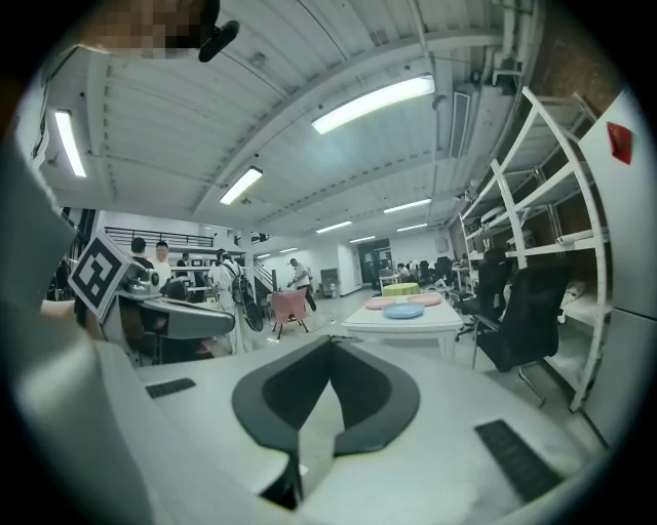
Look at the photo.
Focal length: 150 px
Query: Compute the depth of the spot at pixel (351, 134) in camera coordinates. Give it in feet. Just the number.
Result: 6.1
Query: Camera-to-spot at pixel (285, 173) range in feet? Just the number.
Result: 8.6
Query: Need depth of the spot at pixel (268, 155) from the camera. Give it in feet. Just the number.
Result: 6.8
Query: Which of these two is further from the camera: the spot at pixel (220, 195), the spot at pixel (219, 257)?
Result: spot at pixel (220, 195)
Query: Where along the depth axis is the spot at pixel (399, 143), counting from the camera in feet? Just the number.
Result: 6.5
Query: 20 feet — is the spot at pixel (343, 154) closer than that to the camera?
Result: Yes.
